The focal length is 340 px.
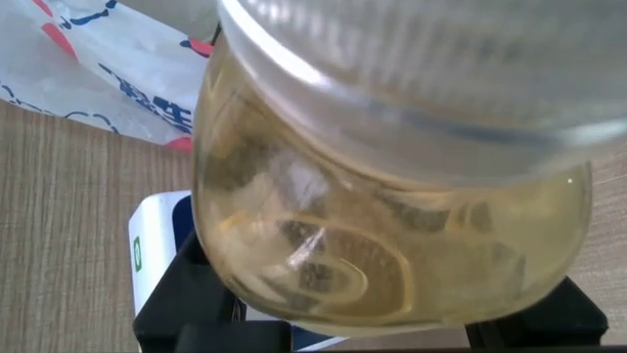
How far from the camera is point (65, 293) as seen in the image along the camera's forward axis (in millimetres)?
171

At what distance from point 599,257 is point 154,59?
371 millimetres

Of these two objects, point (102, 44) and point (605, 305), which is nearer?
point (102, 44)

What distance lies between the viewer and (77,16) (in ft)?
0.50

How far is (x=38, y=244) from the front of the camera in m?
0.17

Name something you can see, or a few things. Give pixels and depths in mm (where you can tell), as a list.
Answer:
- scanner [154,266]: 153 mm
- jar [396,199]

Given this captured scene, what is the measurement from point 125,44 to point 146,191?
8.9 centimetres

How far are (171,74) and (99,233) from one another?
9.9cm

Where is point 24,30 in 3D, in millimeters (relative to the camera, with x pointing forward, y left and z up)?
(174, 151, 76)

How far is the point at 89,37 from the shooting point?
0.16 metres

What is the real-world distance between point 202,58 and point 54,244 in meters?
0.13

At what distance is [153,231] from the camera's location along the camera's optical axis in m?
0.16

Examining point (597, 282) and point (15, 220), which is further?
point (597, 282)

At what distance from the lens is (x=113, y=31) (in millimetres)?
155

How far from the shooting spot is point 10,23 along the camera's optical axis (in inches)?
6.82

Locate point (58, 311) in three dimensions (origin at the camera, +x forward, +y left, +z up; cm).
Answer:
(16.7, 12.9, -6.8)

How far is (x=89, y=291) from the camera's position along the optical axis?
17.6 cm

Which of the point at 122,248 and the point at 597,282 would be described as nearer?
the point at 122,248
